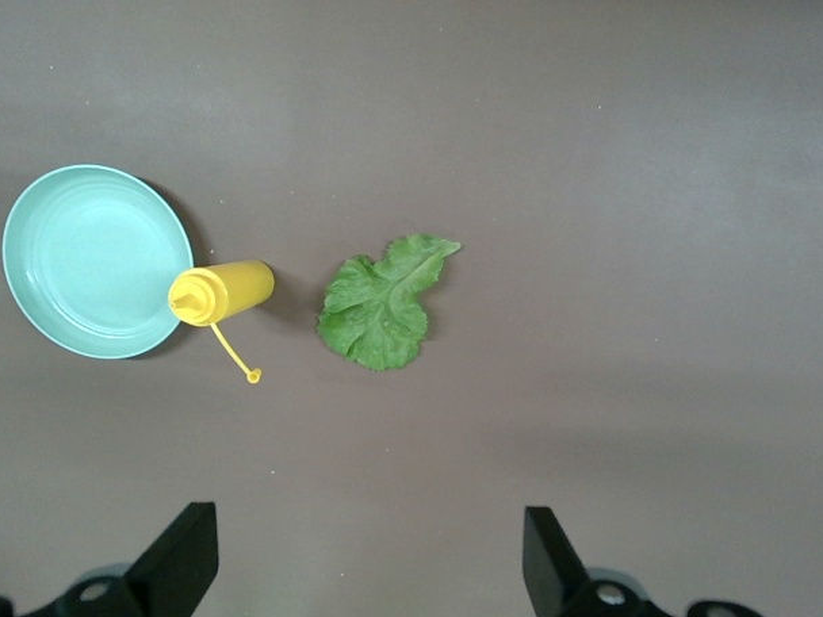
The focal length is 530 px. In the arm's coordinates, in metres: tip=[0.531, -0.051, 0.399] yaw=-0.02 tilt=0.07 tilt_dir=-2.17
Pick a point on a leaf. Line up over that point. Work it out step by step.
Leaf: pixel (378, 305)
Going straight down, the gripper lands at: (409, 320)
Offset right in the image ≈ -0.032 m
Offset up in the image ≈ 0.015 m
Image right, in the arm's axes = (cos(yaw), sin(yaw)) = (cos(-0.02), sin(-0.02)) = (1.000, -0.020)
Image up, in the arm's axes = (-sin(yaw), cos(yaw)) = (0.020, 1.000)
Move = offset right · image right + offset up · image up = -0.032 · (1.000, -0.020) + 0.015 · (0.020, 1.000) = (-0.032, 0.016) m
New position = tip + move = (0.531, -0.051) + (-0.032, 0.016) = (0.499, -0.035) m
Length of the move = √((-0.032)² + 0.016²) = 0.036 m
Lined up already (within 0.02 m)? 0.036 ≥ 0.02, so no
